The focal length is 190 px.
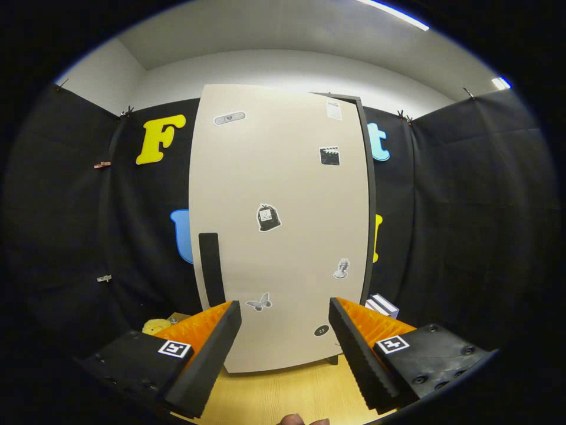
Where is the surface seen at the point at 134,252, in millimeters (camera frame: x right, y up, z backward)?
(-709, -211, -705)

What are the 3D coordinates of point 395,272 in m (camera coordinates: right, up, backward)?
(0.692, -0.414, -0.991)

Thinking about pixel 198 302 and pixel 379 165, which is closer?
pixel 198 302

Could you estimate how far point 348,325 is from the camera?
97 mm

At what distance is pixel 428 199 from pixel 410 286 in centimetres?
63.2

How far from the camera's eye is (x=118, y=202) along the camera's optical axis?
69.4 cm

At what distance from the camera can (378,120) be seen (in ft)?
3.194

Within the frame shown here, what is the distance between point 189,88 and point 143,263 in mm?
1156

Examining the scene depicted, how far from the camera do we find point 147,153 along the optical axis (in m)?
0.751

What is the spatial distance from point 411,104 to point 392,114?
1.093ft

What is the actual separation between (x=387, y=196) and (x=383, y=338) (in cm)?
106.3

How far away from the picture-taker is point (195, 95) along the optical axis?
0.838 m

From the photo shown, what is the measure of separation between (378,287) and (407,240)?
0.374 meters

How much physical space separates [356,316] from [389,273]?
1.114 meters

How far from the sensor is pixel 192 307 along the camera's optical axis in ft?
2.448

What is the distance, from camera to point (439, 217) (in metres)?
0.819

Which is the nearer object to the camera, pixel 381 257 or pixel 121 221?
pixel 121 221

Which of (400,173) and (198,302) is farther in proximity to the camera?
(400,173)

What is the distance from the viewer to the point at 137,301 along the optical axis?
26.91 inches

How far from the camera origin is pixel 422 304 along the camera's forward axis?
81.9cm

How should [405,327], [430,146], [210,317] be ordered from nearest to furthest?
[405,327], [210,317], [430,146]

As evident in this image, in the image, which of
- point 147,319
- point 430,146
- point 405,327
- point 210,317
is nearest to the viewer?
point 405,327

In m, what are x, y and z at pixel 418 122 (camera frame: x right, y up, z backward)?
(0.888, 0.696, -0.907)
